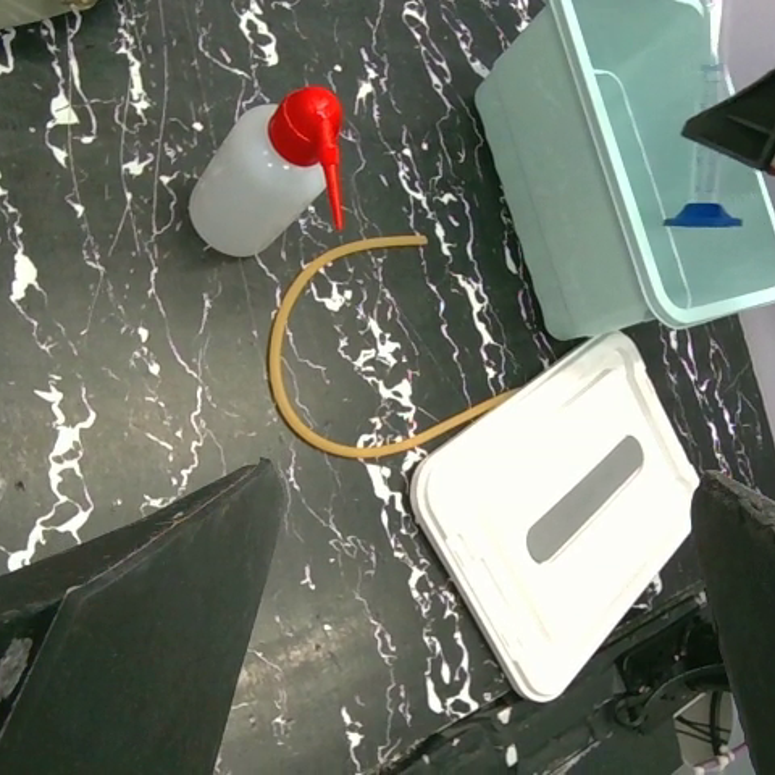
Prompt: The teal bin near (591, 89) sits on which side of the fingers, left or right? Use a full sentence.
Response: For alignment with the teal bin near (591, 89), the direction of travel is right.

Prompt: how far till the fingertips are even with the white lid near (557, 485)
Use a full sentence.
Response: The fingertips would draw even with the white lid near (557, 485) after a forward move of 232 millimetres.

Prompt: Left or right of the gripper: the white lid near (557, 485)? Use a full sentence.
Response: With respect to the fingers, the white lid near (557, 485) is located on the right.

